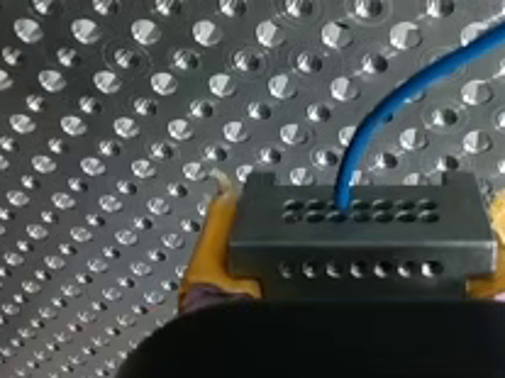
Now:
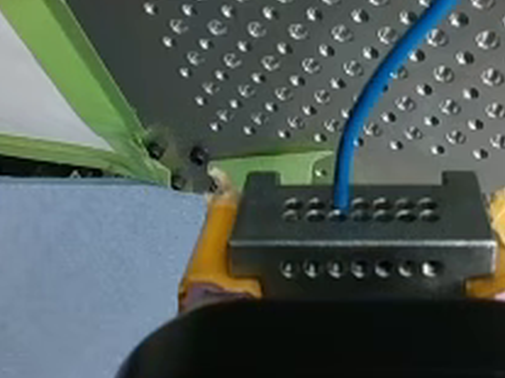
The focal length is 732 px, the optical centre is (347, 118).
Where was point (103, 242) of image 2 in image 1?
out of view
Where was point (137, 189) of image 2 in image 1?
out of view
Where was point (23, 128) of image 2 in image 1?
out of view
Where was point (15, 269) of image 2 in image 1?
out of view
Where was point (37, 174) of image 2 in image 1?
out of view
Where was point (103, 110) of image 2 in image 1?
out of view
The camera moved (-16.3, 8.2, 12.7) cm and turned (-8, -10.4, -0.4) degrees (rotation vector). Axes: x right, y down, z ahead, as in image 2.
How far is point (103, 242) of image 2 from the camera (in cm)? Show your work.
Match in image 1: out of view, so can't triangulate
Depth ≈ 51.7 cm
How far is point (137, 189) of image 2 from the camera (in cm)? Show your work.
Match in image 1: out of view, so can't triangulate
Depth ≈ 47.0 cm
